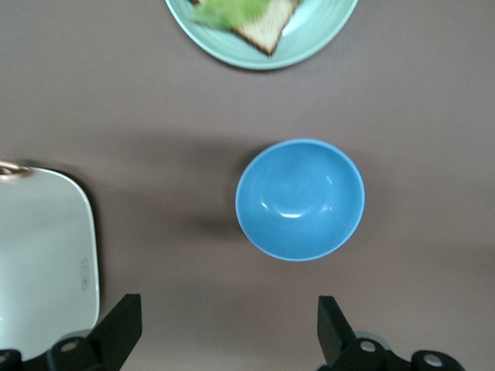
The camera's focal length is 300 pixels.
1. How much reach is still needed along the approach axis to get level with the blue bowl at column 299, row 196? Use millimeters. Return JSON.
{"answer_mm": 198}
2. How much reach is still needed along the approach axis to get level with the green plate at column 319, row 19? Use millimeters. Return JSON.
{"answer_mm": 160}
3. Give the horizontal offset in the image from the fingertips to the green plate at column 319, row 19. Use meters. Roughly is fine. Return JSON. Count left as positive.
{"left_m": -0.08}
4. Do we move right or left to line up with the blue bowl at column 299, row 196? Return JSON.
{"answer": "right"}
